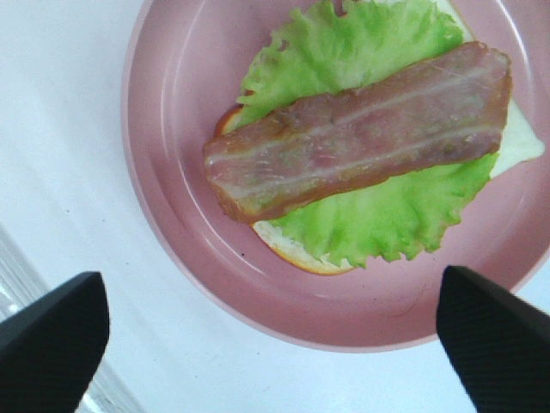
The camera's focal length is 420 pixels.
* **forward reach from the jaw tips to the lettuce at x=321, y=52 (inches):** 3
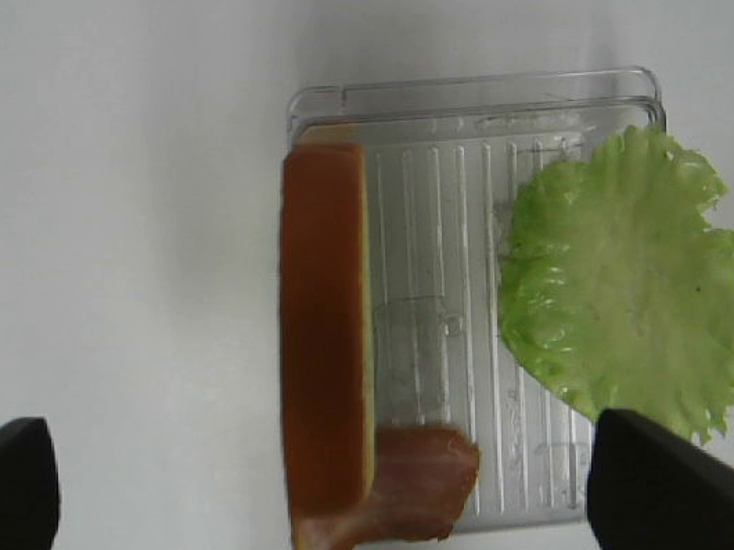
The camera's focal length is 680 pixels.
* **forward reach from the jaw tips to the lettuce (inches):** 5
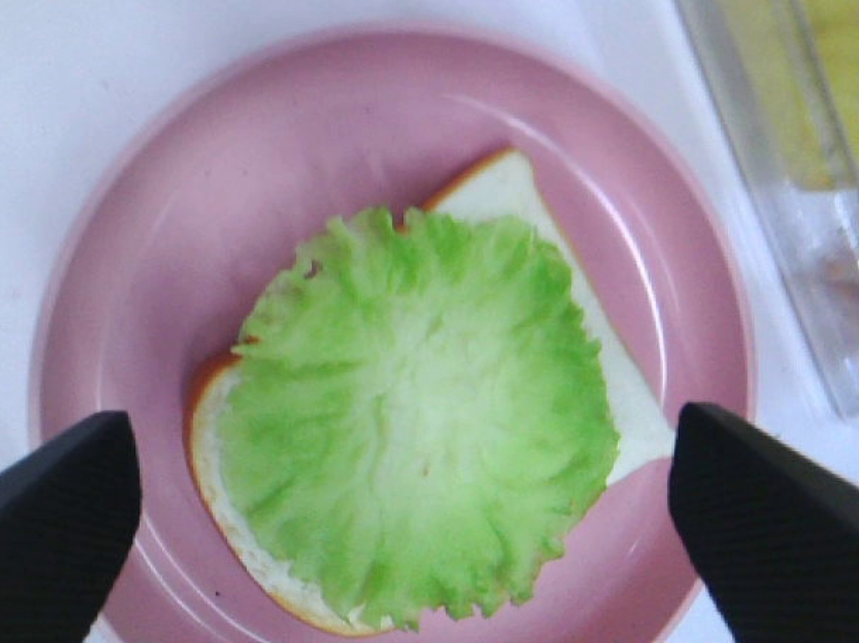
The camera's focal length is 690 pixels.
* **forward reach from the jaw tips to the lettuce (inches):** 3
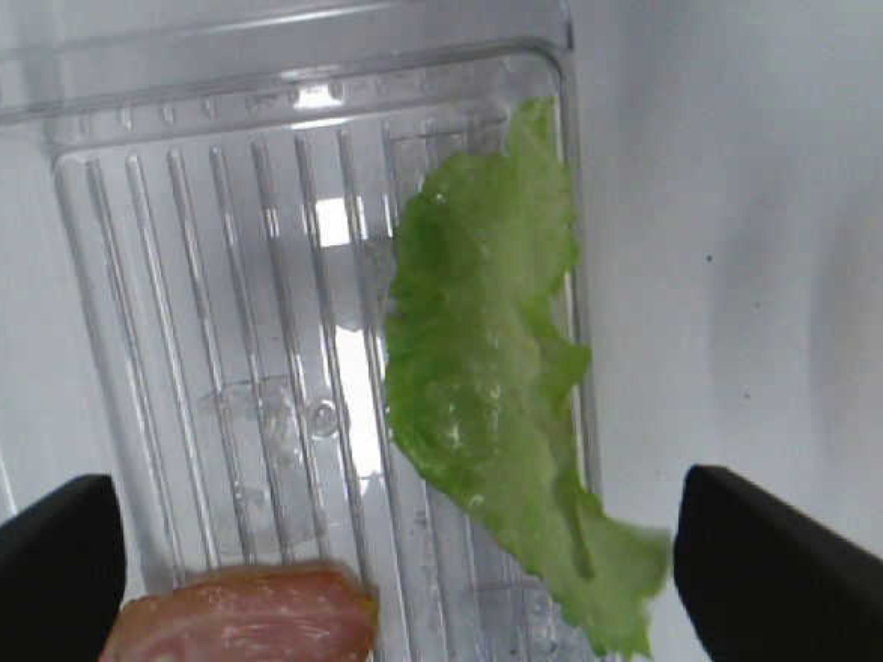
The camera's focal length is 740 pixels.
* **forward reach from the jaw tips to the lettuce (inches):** 3
